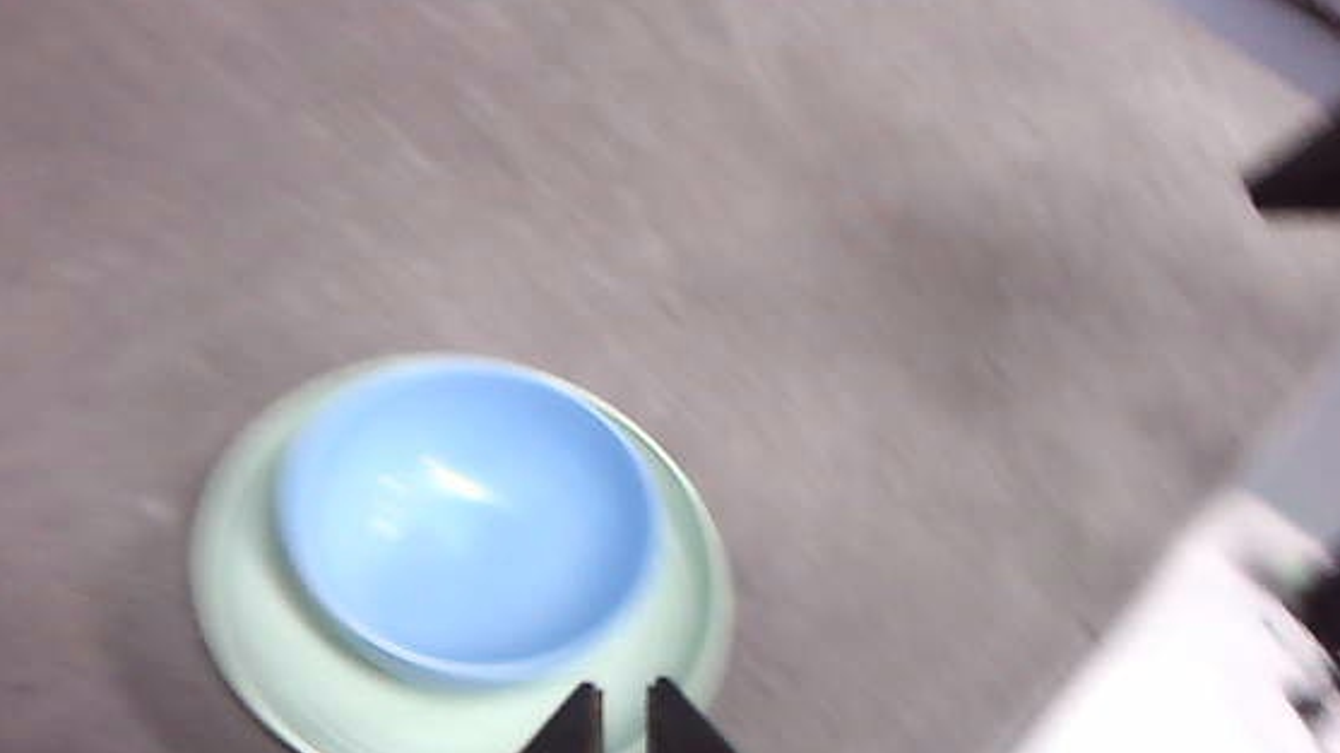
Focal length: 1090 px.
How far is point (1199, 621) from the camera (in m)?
0.517
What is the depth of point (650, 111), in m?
0.682
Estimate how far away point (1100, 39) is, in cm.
88.4
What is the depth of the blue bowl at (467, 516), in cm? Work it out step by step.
True size ~ 13.5 cm
Opposite edges: (357, 385), (580, 653)
Size in the image = sqrt((580 - 357)**2 + (653 - 385)**2) = 349 px
Depth = focal length * true size / size in the image = 1090 * 13.5 / 349 = 42.2 cm
